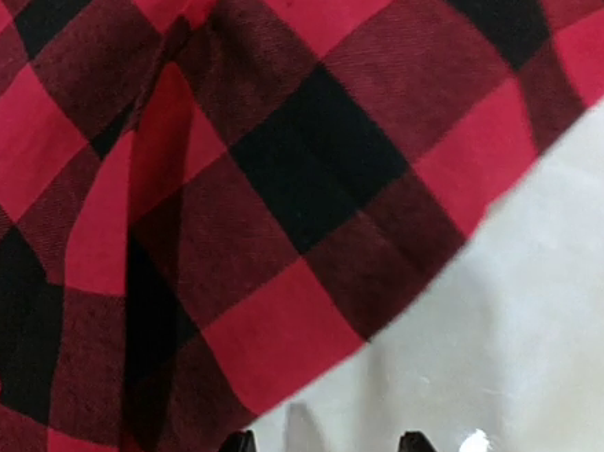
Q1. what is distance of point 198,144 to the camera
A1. 13.9 cm

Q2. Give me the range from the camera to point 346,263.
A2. 13.0 cm

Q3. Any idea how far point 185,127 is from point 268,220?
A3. 3.9 cm

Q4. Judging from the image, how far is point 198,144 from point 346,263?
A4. 5.7 cm

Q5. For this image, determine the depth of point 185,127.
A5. 13.9 cm

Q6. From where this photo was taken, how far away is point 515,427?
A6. 12.5 cm

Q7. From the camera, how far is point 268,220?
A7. 13.4 cm

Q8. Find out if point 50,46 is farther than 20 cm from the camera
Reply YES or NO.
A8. NO

